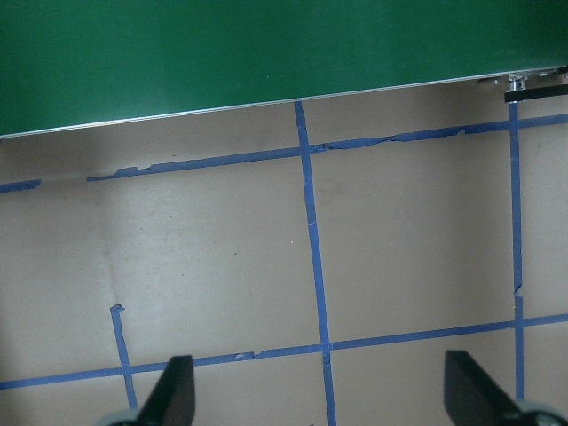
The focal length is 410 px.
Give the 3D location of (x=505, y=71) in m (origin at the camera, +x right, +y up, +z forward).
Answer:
(0.205, 0.132, 0.384)

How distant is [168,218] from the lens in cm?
48.0

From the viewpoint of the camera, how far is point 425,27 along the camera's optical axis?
1.237 feet

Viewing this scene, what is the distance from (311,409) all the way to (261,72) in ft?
1.35

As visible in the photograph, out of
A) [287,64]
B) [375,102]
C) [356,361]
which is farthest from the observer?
[356,361]

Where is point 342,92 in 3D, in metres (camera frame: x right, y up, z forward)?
(0.051, 0.112, 0.383)

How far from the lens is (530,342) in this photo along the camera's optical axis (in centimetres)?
51.4

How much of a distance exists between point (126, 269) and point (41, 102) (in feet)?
0.68

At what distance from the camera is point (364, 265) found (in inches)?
19.43

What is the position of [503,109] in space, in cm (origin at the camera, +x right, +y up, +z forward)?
(24.6, 11.7, 46.6)

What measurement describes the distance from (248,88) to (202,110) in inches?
1.88

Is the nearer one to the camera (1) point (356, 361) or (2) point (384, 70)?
(2) point (384, 70)

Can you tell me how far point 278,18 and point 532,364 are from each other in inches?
20.06

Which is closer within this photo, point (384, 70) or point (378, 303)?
point (384, 70)

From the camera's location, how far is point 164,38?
37.0 cm

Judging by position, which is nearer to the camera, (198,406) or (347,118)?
(347,118)

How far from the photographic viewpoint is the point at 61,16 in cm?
36.4

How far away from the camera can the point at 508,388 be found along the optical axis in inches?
20.62

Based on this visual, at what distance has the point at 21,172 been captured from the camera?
46.7 centimetres

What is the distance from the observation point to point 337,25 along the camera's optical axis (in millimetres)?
374

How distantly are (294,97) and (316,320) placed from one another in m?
0.27

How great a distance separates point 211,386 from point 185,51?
1.287 feet

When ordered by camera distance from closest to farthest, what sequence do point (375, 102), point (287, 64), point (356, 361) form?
point (287, 64), point (375, 102), point (356, 361)
